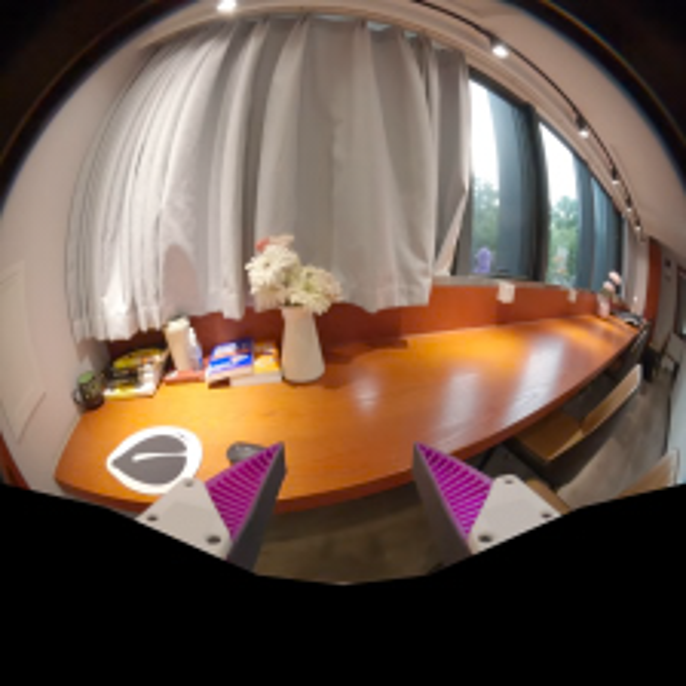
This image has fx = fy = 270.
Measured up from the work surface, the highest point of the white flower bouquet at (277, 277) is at 37.6 centimetres.
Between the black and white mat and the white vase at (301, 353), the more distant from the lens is the white vase.
